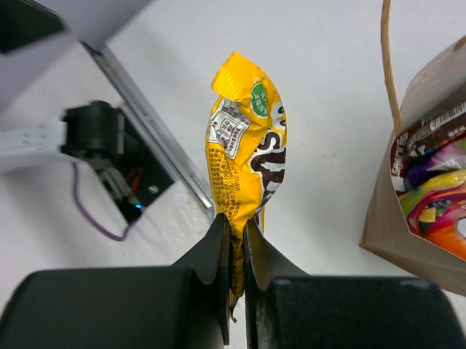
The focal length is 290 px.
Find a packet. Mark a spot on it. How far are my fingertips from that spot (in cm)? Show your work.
Where the fingertips would meet: pixel (236, 213), depth ≈ 14.9 cm
Packet: pixel (246, 126), depth ≈ 12.1 cm
Ahead = object depth − fingertip depth = 12.1 − 14.9 = -2.8 cm
Right of the fingertips ≈ 0.5 cm
Down from the fingertips ≈ -4.0 cm
Straight-line distance = √(ahead² + right² + down²) = √((-2.8)² + 0.5² + (-4.0)²) = 4.9 cm
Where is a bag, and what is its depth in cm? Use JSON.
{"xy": [435, 90], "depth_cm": 22.4}
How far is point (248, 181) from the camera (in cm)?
11.9
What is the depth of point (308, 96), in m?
0.47
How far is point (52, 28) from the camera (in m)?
0.22
